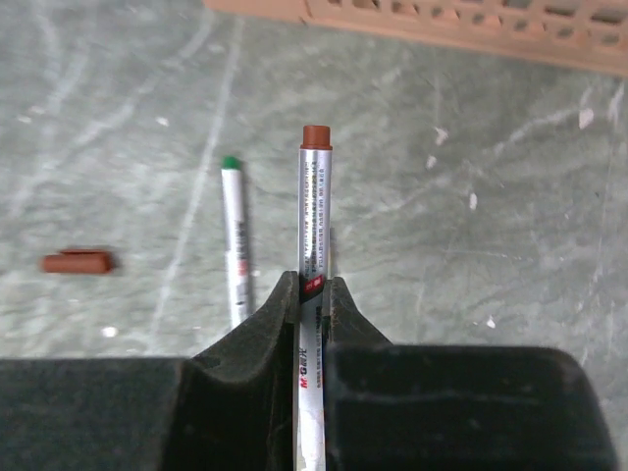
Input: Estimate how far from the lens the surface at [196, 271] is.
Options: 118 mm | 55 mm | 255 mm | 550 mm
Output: 255 mm
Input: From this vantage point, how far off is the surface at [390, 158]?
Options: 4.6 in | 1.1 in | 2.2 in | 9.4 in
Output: 9.4 in
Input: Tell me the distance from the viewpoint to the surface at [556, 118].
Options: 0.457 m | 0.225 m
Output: 0.225 m
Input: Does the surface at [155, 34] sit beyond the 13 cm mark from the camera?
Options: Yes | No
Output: Yes
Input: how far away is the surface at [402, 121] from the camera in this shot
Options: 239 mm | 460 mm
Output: 239 mm
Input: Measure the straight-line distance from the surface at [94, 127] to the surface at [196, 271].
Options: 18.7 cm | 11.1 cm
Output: 11.1 cm
